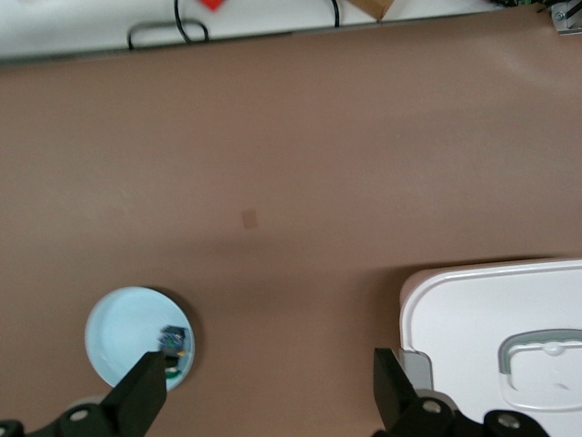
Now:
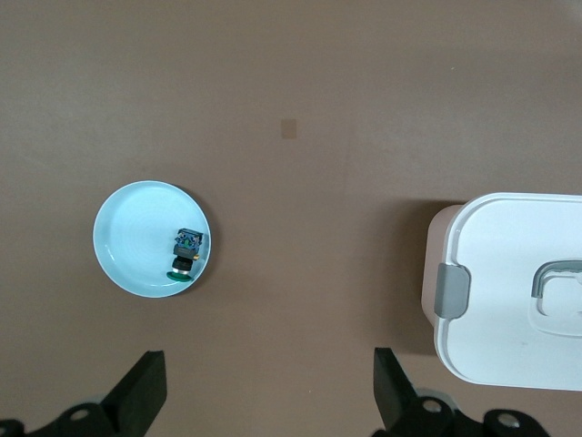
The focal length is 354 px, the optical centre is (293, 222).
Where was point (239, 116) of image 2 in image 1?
[202, 214]
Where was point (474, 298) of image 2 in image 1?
[438, 382]
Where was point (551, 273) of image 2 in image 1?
[516, 347]
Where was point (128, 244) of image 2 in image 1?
[120, 347]
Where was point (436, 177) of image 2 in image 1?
[400, 243]
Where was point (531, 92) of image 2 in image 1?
[481, 146]
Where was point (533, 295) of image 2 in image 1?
[501, 371]
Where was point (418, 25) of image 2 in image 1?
[355, 102]
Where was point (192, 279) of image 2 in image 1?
[181, 373]
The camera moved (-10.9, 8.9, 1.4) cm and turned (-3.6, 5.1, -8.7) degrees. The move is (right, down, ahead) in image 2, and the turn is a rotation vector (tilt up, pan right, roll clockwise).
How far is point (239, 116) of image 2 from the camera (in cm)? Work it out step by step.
Same point in image 1: (202, 214)
Lens distortion: small
With the camera's turn undone = (202, 214) rotated by (3.6, -5.1, 8.7) degrees = (171, 175)
Parallax in x = 171 - 239 = -68 px
Pixels from centre = 171 - 293 = -122 px
Depth = (focal length * move right - pixels from centre * move ahead) / parallax = (354 * (-10.9) - (-122) * 1.4) / (-68) = (-3858.6 - (-170.8)) / (-68) = -3687.8 / (-68) = 54.2 cm
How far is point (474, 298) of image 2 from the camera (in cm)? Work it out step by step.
Same point in image 1: (438, 382)
Lens distortion: small
With the camera's turn undone = (438, 382) rotated by (3.6, -5.1, 8.7) degrees = (377, 368)
Parallax in x = 377 - 474 = -97 px
Pixels from centre = 377 - 293 = 84 px
Depth = (focal length * move right - pixels from centre * move ahead) / parallax = (354 * (-10.9) - 84 * 1.4) / (-97) = (-3858.6 - 117.6) / (-97) = -3976.2 / (-97) = 41.0 cm
